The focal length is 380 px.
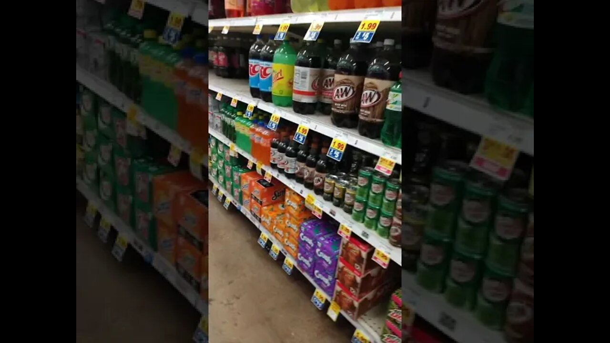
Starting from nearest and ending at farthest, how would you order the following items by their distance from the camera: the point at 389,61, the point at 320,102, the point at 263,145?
the point at 389,61
the point at 320,102
the point at 263,145

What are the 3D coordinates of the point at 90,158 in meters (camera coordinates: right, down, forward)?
(-0.47, -0.03, 0.83)

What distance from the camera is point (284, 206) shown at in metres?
2.57

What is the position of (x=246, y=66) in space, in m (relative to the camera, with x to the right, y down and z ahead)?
(-0.50, -0.88, 3.18)

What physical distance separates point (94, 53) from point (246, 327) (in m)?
1.65

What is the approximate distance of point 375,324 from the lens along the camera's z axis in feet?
6.06

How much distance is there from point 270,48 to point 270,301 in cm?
152

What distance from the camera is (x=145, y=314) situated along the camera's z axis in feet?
2.61

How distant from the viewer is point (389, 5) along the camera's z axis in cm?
156

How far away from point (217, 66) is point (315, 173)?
5.15 feet

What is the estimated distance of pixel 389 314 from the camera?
1.68 meters

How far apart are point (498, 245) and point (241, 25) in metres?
2.05

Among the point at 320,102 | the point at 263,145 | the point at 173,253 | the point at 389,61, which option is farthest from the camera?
the point at 263,145

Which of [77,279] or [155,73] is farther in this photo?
[155,73]

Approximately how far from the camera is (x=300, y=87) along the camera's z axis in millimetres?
2004

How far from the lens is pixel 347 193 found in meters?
1.86

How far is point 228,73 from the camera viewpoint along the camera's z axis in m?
3.16

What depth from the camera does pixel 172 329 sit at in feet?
2.68

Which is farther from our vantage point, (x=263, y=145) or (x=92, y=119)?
(x=263, y=145)

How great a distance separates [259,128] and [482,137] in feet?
6.74

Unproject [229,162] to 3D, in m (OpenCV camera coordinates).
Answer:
(-0.59, -0.07, 2.99)

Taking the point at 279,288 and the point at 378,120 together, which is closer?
the point at 378,120

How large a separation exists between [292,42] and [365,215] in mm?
1213
